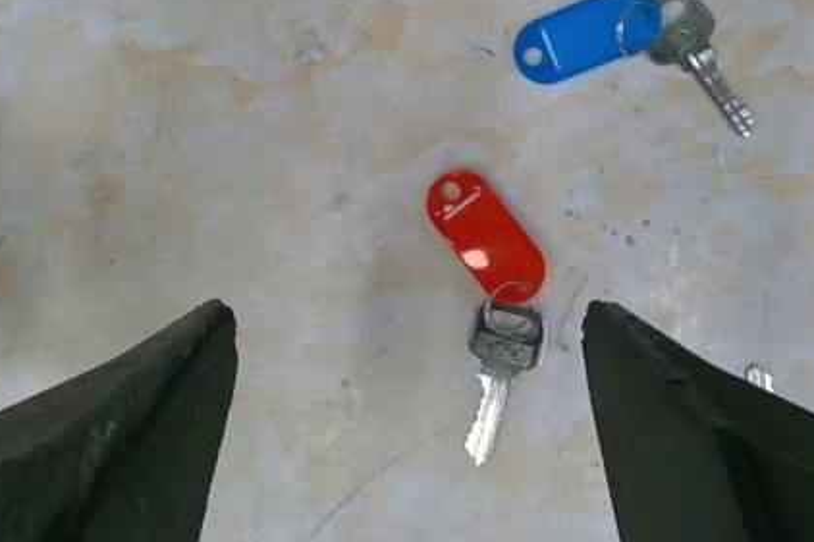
If a cursor that belongs on the red-tagged key at (x=469, y=215) sat on the blue key at (x=612, y=26) instead, which way would it be off, right or left?
Right
Sweeping your gaze from the left side of the picture, which of the red-tagged key at (x=469, y=215) or the small key at (x=679, y=45) would you notice earlier?
The red-tagged key
Would the blue key at (x=612, y=26) have to move rightward in the picture to reach its centre?
No
